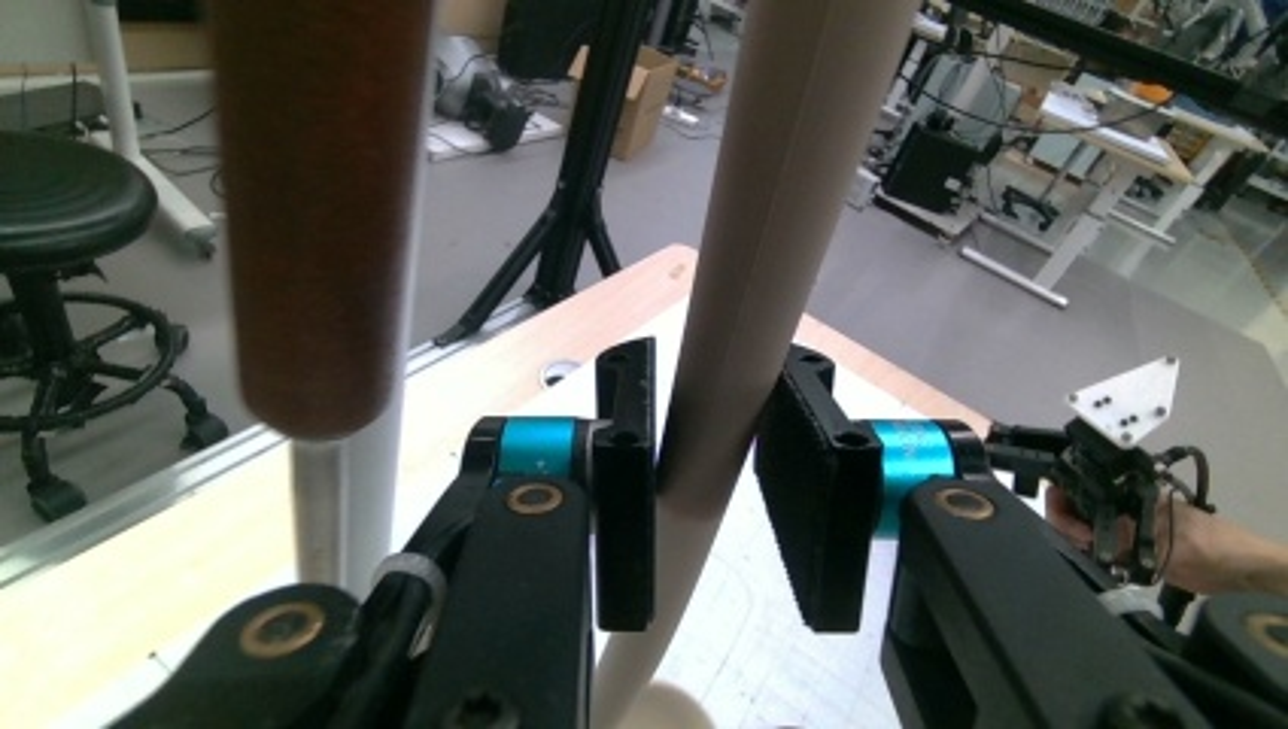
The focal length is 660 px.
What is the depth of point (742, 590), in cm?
45.4
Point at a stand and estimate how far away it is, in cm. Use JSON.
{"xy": [569, 226], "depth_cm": 158.6}
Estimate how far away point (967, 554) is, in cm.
6.3
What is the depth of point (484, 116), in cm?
237.3
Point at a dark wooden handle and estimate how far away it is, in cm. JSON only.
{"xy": [320, 62], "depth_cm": 4.5}
